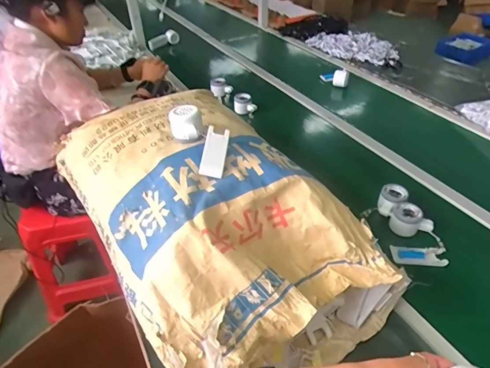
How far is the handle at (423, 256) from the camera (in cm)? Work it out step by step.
Edges: (392, 257), (448, 260)
True size ~ 11.3 cm
Apparent size = sqrt((448 - 392)**2 + (260 - 257)**2) = 56 px
Focal length ~ 350 px
Depth = focal length * true size / apparent size = 350 * 11.3 / 56 = 70.6 cm
